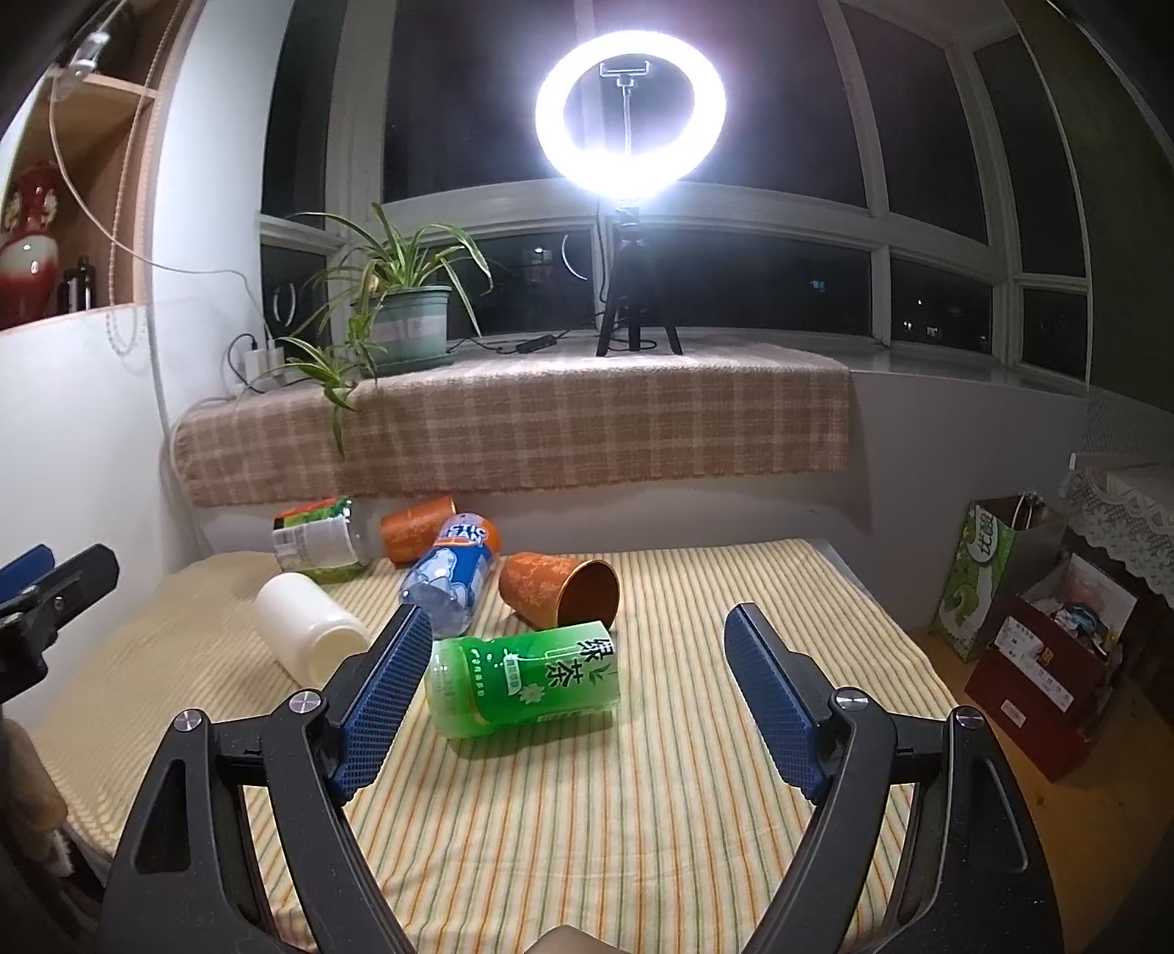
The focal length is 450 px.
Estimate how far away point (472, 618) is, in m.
0.38
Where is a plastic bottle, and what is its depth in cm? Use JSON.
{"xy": [483, 687], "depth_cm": 23.4}
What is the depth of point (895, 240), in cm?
100.3
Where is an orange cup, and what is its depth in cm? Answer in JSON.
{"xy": [548, 591], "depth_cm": 32.1}
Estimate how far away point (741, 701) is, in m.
0.27
